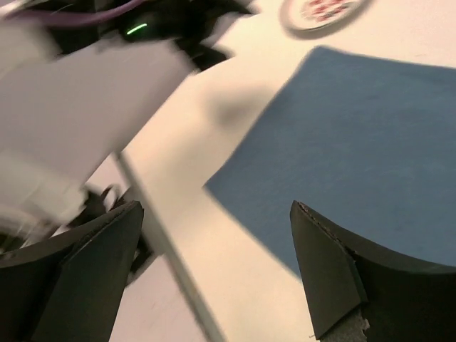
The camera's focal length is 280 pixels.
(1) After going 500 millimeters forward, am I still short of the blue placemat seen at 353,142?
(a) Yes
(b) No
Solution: b
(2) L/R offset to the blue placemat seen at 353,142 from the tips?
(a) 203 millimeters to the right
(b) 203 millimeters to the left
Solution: a
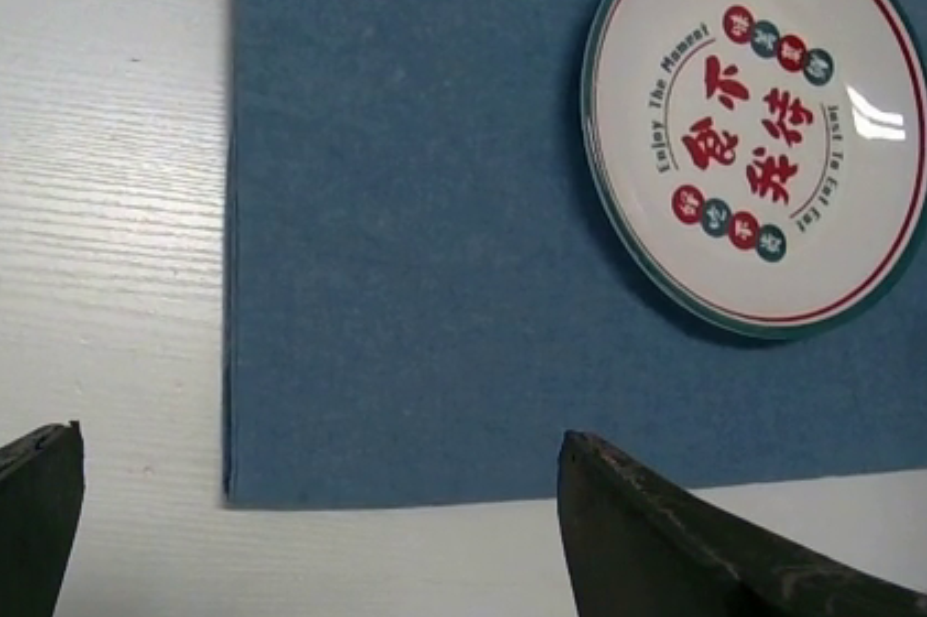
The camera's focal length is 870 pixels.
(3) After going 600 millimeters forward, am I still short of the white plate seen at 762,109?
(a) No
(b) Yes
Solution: a
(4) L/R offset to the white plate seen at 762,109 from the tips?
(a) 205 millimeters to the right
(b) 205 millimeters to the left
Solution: a
